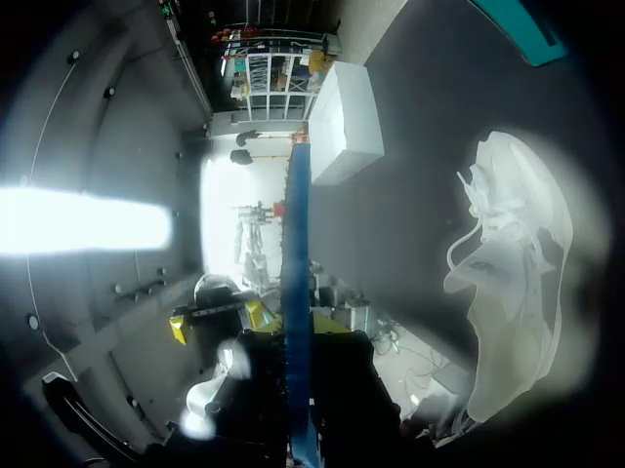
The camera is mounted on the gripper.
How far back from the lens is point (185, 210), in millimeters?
4484 millimeters.
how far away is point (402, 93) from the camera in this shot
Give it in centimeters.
31.4 centimeters.
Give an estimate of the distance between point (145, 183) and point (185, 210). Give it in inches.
63.8 inches.
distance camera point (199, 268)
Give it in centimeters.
449.1 centimeters.
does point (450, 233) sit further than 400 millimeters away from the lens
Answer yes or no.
No.
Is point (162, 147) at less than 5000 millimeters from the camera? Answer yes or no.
Yes.
